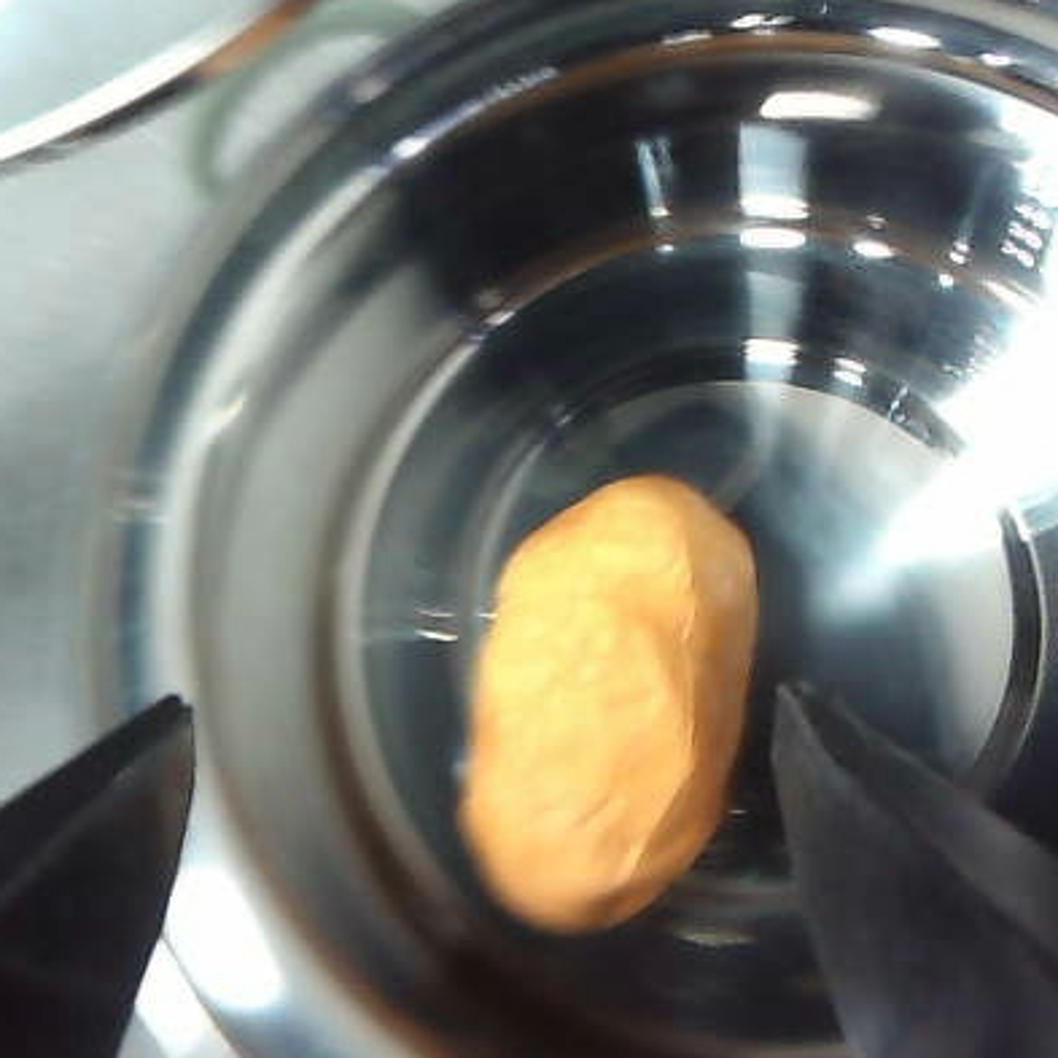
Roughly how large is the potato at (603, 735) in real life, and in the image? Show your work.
Actual span ≈ 8.9 cm
Endpoints: (576, 928), (641, 478)
Apparent span = √((641 − 576)² + (928 − 478)²) = 455 px
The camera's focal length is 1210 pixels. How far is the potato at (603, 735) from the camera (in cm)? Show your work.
Distance = focal length × actual span / apparent span = 1210 × 8.9 / 455 = 23.7 cm
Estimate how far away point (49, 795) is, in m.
0.101
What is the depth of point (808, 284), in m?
0.295
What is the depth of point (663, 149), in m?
0.279
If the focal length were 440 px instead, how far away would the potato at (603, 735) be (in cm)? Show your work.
Distance = focal length × actual span / apparent span = 440 × 8.9 / 455 = 8.6 cm
